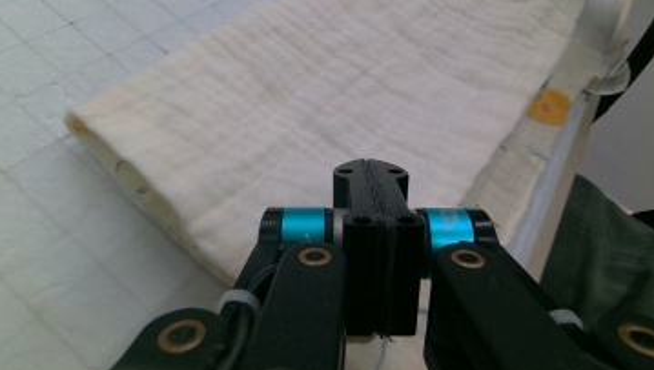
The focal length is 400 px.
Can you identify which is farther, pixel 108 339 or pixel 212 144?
pixel 212 144

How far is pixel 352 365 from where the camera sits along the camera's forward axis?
0.13m

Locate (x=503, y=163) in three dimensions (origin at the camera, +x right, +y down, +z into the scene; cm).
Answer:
(9.3, -1.2, 20.6)

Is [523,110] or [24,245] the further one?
[523,110]

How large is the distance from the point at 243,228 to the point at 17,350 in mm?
69

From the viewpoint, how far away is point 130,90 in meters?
0.16

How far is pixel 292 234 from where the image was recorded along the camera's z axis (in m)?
0.09

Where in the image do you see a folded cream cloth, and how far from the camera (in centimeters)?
[352,66], 20.5 centimeters

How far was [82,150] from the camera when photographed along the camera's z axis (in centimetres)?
14.4

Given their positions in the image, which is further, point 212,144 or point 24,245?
point 212,144

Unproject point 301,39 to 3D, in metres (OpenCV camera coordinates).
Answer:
(-0.013, -0.075, 0.201)

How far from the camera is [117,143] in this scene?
0.14 meters

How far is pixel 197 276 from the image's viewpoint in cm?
13.4

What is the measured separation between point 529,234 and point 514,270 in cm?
12.9

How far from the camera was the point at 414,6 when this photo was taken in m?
0.25

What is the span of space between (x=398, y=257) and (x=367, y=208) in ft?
0.04

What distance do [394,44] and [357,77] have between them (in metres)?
0.04

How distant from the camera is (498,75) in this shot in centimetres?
23.0
